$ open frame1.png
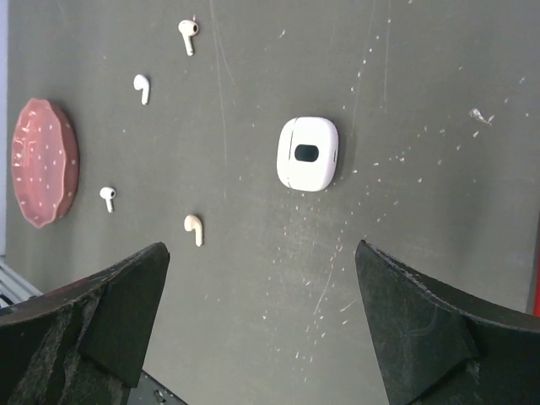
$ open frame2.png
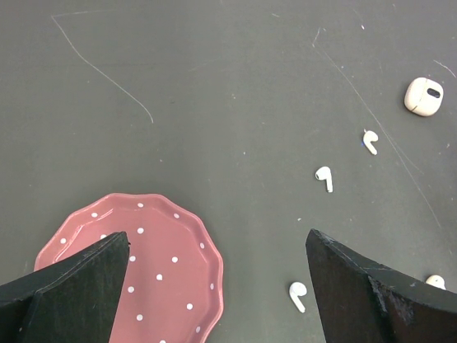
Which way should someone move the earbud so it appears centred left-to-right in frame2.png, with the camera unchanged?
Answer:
left
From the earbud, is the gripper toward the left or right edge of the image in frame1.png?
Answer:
right
